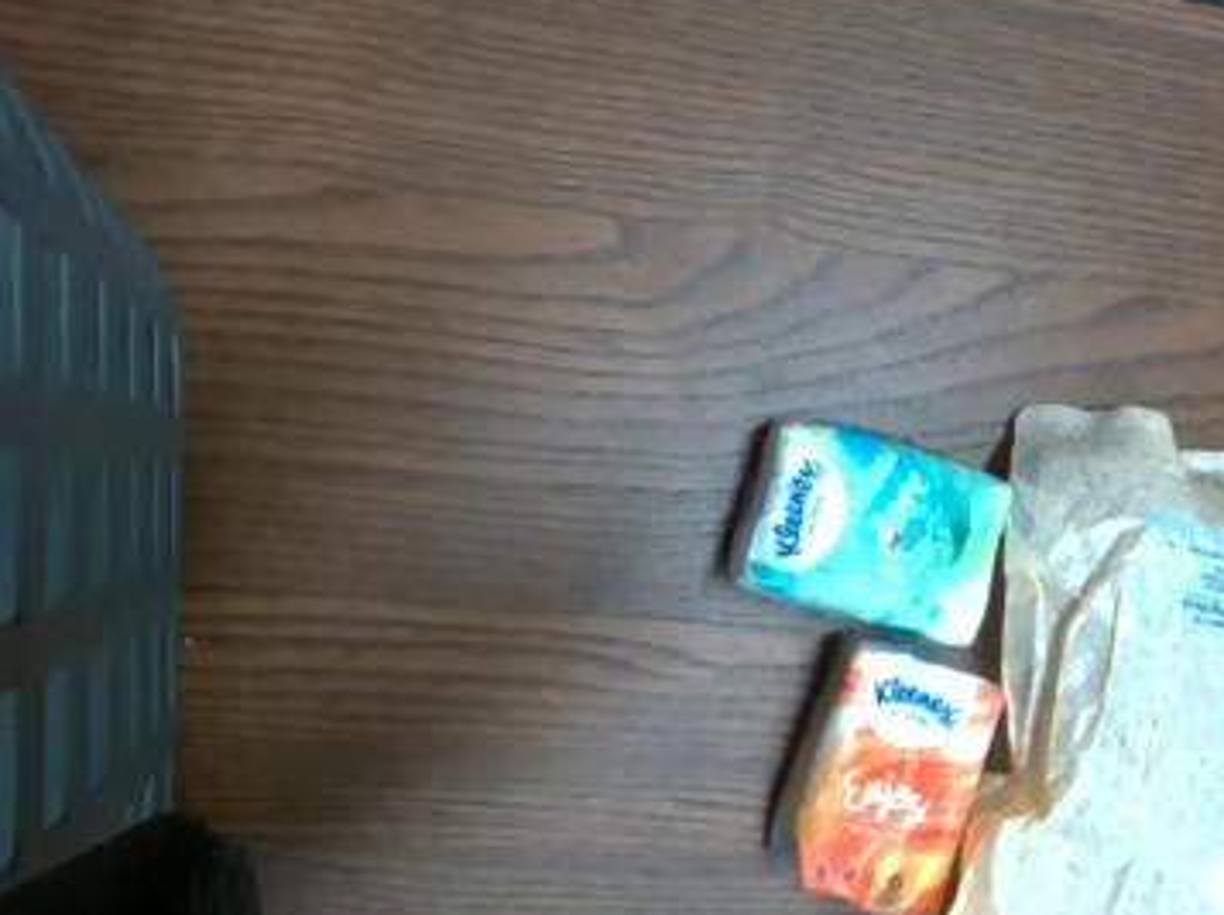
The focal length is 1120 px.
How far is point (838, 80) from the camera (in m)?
0.35
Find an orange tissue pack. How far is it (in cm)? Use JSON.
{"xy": [886, 772], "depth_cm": 33.2}
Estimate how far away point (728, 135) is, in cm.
34.8
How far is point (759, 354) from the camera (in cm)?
35.0
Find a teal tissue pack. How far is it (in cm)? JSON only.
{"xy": [872, 526], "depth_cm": 32.7}
